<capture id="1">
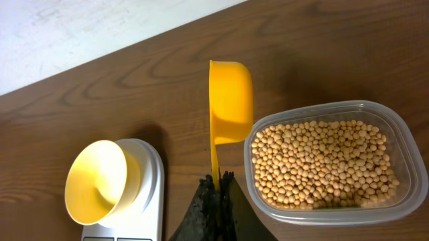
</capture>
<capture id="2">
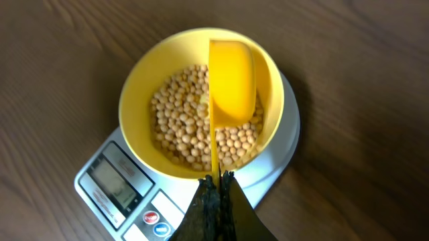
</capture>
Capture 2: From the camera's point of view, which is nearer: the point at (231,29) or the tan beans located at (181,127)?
Of the point at (231,29) and the tan beans located at (181,127), the one in front from the camera's view is the tan beans located at (181,127).
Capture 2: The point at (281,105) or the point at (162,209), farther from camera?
Seen from the camera, of the point at (281,105) and the point at (162,209) the further one is the point at (162,209).
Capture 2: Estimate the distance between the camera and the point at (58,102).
The z-distance from the camera to the point at (58,102) is 273 mm.
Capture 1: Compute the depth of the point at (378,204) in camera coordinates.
Looking through the camera, the point at (378,204) is about 208 mm away.
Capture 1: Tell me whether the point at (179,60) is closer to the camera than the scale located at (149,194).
no
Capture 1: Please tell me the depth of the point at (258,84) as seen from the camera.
In camera coordinates, the point at (258,84) has a depth of 363 mm.
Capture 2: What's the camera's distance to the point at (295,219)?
Along the camera's viewing axis, the point at (295,219) is 191 mm out.
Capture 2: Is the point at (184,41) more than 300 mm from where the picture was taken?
no
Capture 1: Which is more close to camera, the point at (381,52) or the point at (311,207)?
Between the point at (381,52) and the point at (311,207), the one more in the foreground is the point at (311,207).
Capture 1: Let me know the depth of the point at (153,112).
The point at (153,112) appears at a camera distance of 430 mm.
